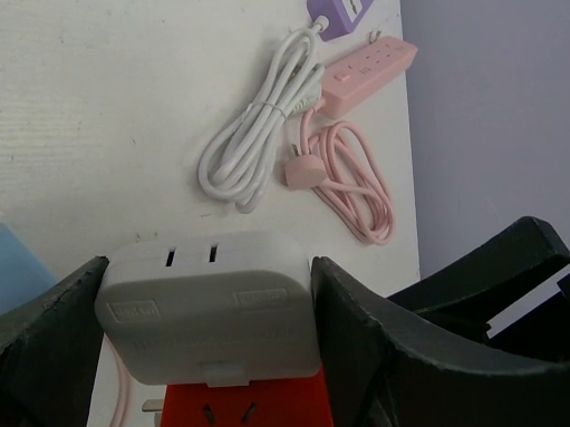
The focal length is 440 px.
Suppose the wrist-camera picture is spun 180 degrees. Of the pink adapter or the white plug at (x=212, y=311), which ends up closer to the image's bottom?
The pink adapter
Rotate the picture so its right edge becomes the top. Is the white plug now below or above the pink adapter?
Below
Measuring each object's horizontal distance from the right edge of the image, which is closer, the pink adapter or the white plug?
The pink adapter
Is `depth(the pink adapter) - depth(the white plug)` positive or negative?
Positive
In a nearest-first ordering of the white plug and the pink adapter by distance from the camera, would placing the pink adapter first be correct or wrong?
Wrong
